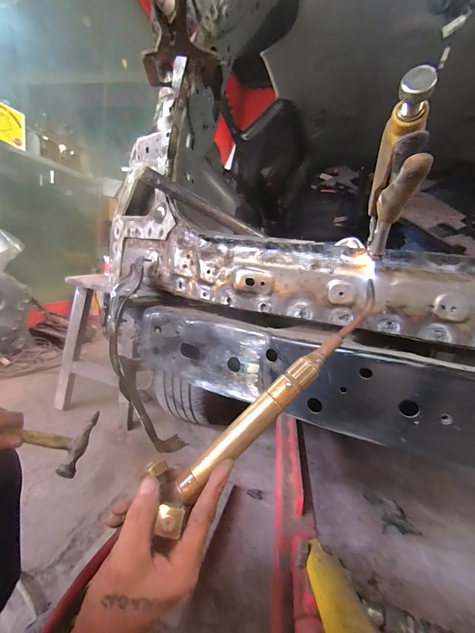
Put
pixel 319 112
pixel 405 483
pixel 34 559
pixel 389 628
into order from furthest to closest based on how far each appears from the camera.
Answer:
pixel 319 112
pixel 405 483
pixel 34 559
pixel 389 628

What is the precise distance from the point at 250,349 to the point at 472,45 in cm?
145.8

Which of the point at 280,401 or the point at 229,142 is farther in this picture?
the point at 229,142

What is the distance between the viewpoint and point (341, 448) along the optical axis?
1.35 m

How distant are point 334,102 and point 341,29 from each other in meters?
0.63

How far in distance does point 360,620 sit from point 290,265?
1.373ft

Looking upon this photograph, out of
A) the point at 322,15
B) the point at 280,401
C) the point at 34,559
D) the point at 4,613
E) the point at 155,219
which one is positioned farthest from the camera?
the point at 322,15

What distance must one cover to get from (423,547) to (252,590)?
0.56m

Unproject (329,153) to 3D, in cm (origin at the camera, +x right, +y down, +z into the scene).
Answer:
(61.7, -108.7, 195.6)

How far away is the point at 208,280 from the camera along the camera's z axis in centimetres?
46.9

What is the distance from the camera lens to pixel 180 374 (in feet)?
1.58

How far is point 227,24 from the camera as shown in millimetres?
616

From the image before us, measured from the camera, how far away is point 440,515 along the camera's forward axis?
3.386ft

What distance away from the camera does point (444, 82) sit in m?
1.19

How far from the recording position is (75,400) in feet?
4.49

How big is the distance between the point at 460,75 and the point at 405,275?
1.41m

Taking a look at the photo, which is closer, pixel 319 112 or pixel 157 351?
pixel 157 351

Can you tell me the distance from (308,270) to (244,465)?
100.9cm

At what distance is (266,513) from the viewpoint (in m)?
0.94

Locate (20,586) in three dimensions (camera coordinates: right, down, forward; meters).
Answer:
(-0.504, 0.627, 0.679)

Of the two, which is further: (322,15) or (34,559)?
(322,15)

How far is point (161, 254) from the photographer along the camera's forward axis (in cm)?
54.5

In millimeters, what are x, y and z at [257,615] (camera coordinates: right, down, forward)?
(44, 677, 664)
